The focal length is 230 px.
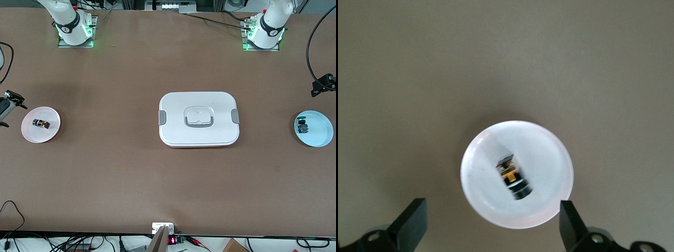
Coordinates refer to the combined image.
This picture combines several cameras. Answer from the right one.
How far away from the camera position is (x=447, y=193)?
0.41m

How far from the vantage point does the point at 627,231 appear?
38.3 cm

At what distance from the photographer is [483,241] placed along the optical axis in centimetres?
41.7

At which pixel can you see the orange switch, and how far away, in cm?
(514,177), 35.8 cm

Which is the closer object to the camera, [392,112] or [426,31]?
[426,31]

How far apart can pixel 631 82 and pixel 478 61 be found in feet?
0.81

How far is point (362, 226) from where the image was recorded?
0.44 metres

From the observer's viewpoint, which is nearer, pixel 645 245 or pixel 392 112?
pixel 645 245

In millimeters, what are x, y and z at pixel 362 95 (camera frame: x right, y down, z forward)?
(-254, -55, 403)

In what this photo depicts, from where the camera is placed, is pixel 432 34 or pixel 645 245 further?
pixel 432 34

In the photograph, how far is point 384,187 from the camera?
42.4 centimetres

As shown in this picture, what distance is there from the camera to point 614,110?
1.177 feet

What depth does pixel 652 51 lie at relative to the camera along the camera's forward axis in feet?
1.12

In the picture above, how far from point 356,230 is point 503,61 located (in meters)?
0.43

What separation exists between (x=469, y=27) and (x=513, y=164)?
0.23m

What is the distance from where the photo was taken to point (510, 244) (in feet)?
1.35

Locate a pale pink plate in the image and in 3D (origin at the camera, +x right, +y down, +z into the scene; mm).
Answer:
[480,198], at (-44, 127, 399)

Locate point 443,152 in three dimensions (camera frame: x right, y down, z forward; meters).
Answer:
(-0.111, 0.046, 0.402)

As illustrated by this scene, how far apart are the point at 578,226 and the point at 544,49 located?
29.9 cm
